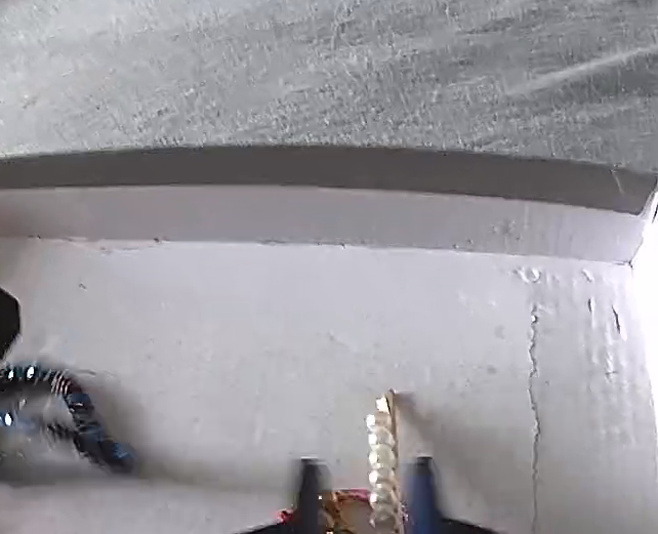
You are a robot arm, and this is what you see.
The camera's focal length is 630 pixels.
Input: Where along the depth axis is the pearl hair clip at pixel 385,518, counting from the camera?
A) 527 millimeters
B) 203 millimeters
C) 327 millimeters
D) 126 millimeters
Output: D
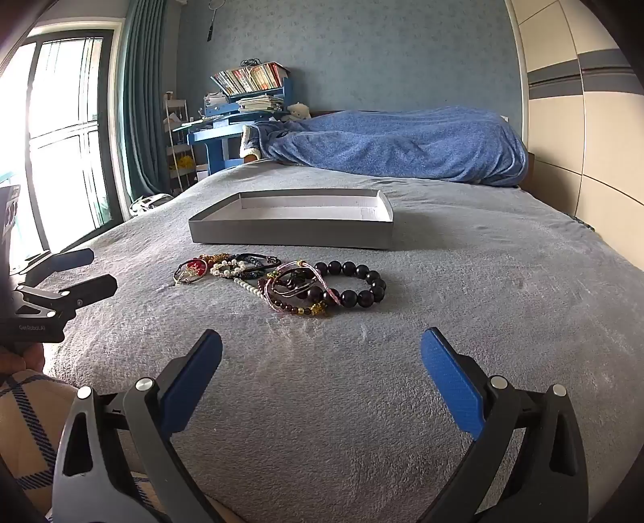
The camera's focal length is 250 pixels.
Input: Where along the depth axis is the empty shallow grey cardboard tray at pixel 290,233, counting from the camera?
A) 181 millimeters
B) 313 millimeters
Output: B
